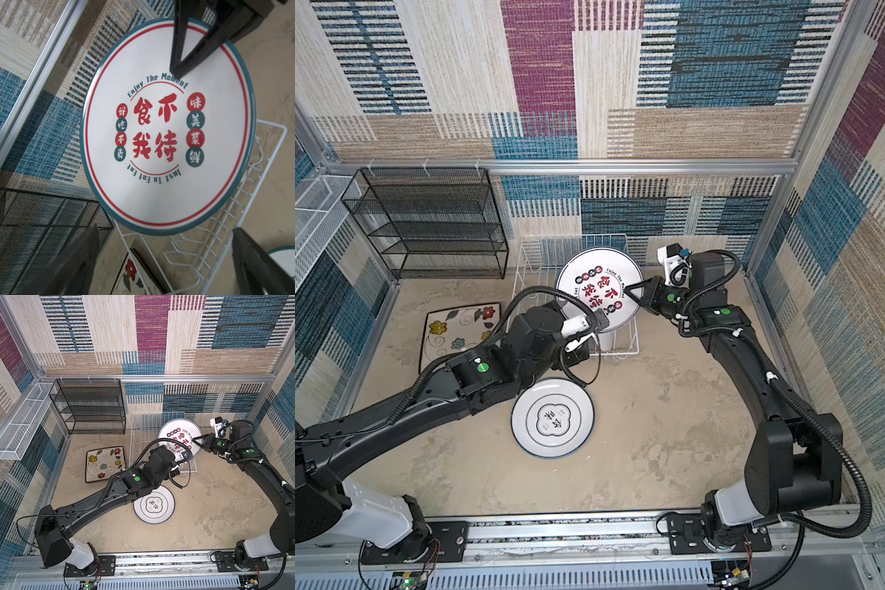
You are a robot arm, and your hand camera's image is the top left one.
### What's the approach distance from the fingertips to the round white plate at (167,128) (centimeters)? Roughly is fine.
10 centimeters

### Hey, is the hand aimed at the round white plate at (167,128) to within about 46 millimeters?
Yep

